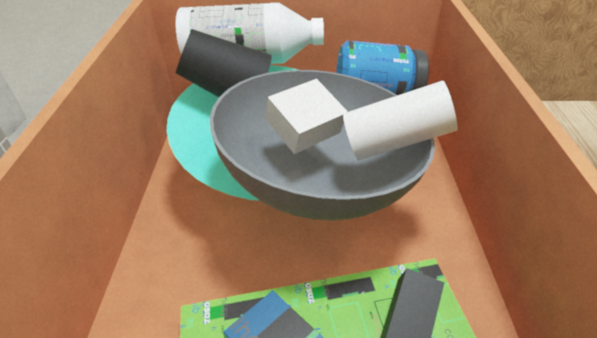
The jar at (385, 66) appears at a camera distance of 45 centimetres.
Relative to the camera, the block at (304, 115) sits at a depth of 37 centimetres.
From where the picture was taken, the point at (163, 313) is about 39 centimetres away.
